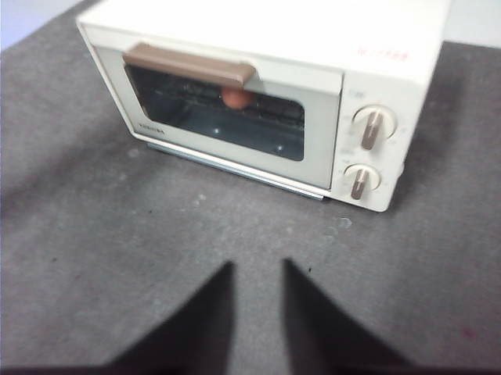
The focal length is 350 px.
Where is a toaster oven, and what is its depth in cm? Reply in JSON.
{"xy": [296, 97], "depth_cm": 32.9}
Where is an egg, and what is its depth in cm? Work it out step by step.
Position in the image: (236, 98)
Edges: (222, 95), (250, 102)
Apparent size = √((250 − 222)² + (102 − 95)²) = 29 px
Real size ≈ 3.5 cm
Distance = focal length × real size ÷ apparent size = 350 × 3.5 ÷ 29 = 42.2 cm
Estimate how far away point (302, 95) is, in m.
0.324
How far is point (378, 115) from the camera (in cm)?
29.7
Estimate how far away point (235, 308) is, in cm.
36.8
